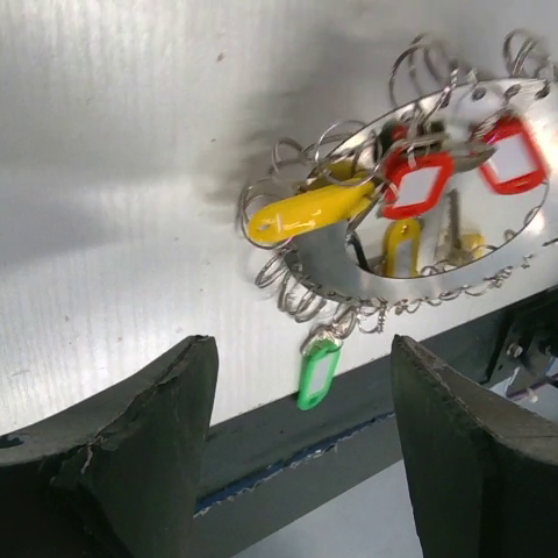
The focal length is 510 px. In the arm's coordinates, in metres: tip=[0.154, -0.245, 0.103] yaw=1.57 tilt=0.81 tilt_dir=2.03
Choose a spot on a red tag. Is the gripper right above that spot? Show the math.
Red tag: at (514, 171)
Going straight down, the gripper lands at: (167, 254)
Gap right in the picture ≈ 0.108 m
Gap up in the picture ≈ 0.029 m
Picture right, in the arm's axes = (cos(yaw), sin(yaw)) = (cos(1.57), sin(1.57)) = (0.001, 1.000)
Picture up, in the arm's axes = (-sin(yaw), cos(yaw)) = (-1.000, 0.001)
Move = gap right * picture right + gap up * picture up = 0.108 * (0.001, 1.000) + 0.029 * (-1.000, 0.001) = (-0.029, 0.108) m
Goal = tip + move = (0.154, -0.245) + (-0.029, 0.108) = (0.125, -0.137) m
Length of the move = sqrt((-0.029)^2 + 0.108^2) = 0.112 m
Lined up (within 0.02 m)? 0.112 >= 0.02, so no
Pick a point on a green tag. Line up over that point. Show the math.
Green tag: at (319, 369)
Going straight down, the gripper lands at: (167, 254)
Gap right in the picture ≈ 0.073 m
Gap up in the picture ≈ -0.094 m
Picture right, in the arm's axes = (cos(yaw), sin(yaw)) = (cos(1.57), sin(1.57)) = (0.001, 1.000)
Picture up, in the arm's axes = (-sin(yaw), cos(yaw)) = (-1.000, 0.001)
Move = gap right * picture right + gap up * picture up = 0.073 * (0.001, 1.000) + (-0.094) * (-1.000, 0.001) = (0.094, 0.073) m
Goal = tip + move = (0.154, -0.245) + (0.094, 0.073) = (0.248, -0.172) m
Length of the move = sqrt(0.094^2 + 0.073^2) = 0.119 m
Lined up already (within 0.02 m)? 0.119 >= 0.02, so no
